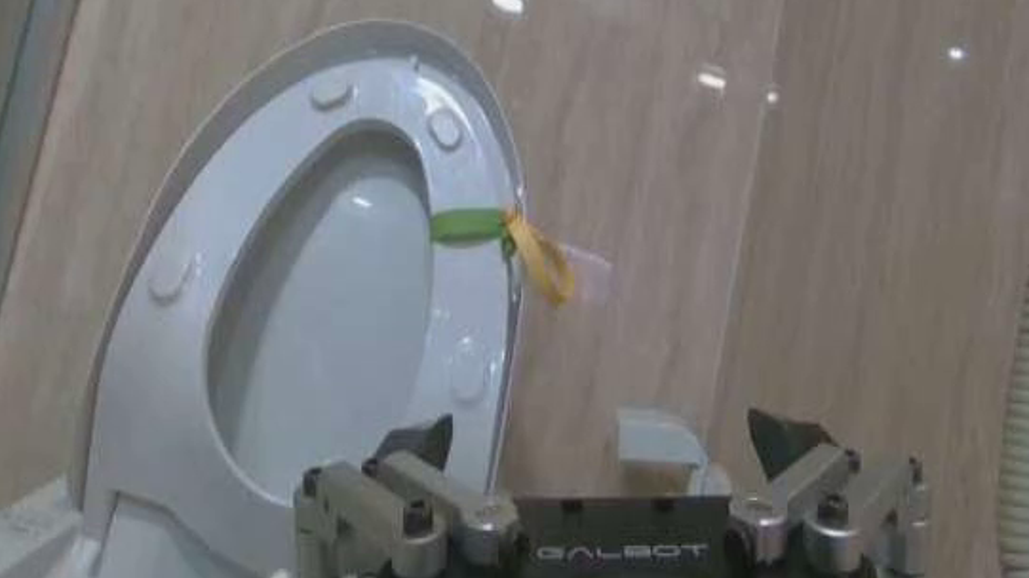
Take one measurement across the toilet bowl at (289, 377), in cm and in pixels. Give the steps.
Real size ≈ 36.4 cm
Endpoints: (106, 327), (499, 436)
Apparent size = √((499 - 106)² + (436 - 327)²) = 408 px
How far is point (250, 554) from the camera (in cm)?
51.6
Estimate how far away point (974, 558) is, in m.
0.345
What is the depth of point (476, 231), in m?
0.625
